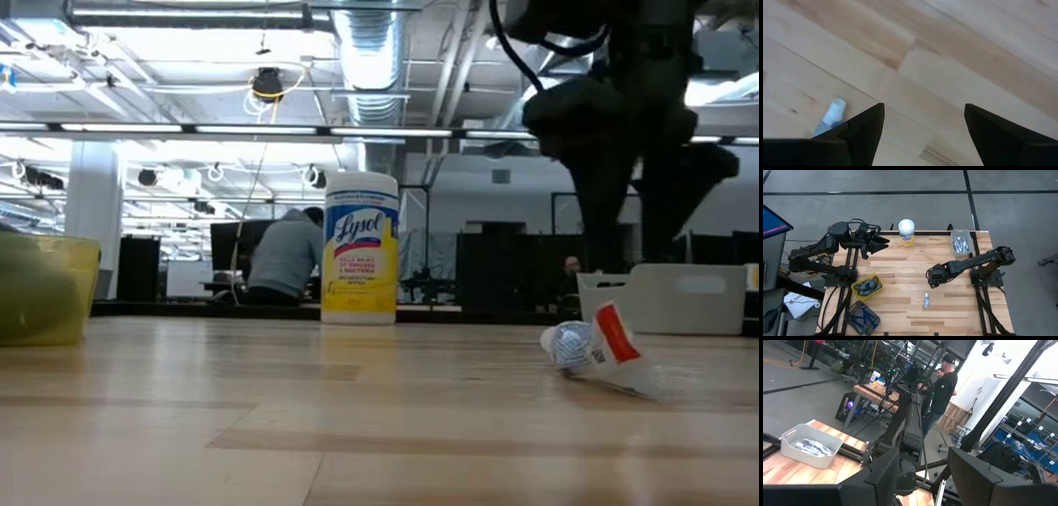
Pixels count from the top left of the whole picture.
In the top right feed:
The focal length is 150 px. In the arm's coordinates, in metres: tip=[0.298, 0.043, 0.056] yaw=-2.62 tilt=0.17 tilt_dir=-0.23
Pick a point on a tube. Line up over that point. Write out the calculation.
Tube: pixel (835, 112)
Where the gripper would land: (927, 85)
Offset right in the image ≈ -0.110 m
Offset up in the image ≈ -0.033 m
Image right, in the arm's axes = (cos(yaw), sin(yaw)) = (cos(-2.62), sin(-2.62)) = (-0.867, -0.498)
Image up, in the arm's axes = (-sin(yaw), cos(yaw)) = (0.498, -0.867)
Move = offset right × image right + offset up × image up = -0.110 × (-0.867, -0.498) + (-0.033) × (0.498, -0.867) = (0.079, 0.083) m
New position = tip + move = (0.298, 0.043) + (0.079, 0.083) = (0.377, 0.126) m
Length of the move = √(0.079² + 0.083²) = 0.115 m
Lined up before moving (within 0.02 m)? 0.115 ≥ 0.02, so no
